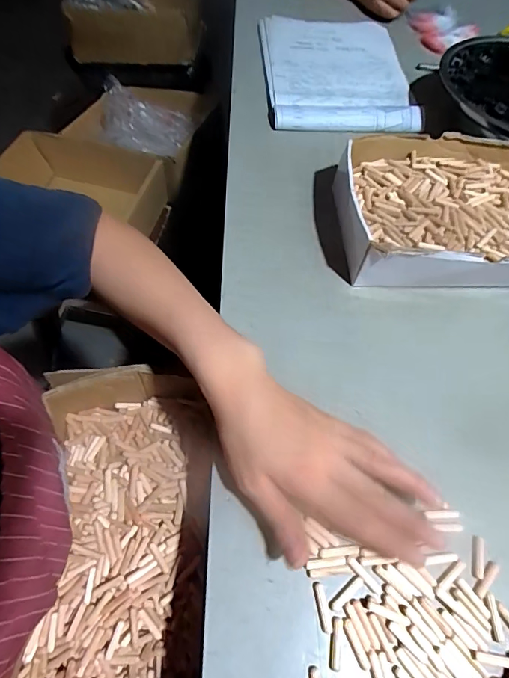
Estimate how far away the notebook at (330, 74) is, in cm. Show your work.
Edges: (264, 75), (405, 75)
Actual span ≈ 21.8 cm
Span in pixels = 405 − 264 = 141 px
Focal length ≈ 420 px
Distance from the camera = focal length × actual span / span in pixels = 420 × 21.8 / 141 = 64.9 cm
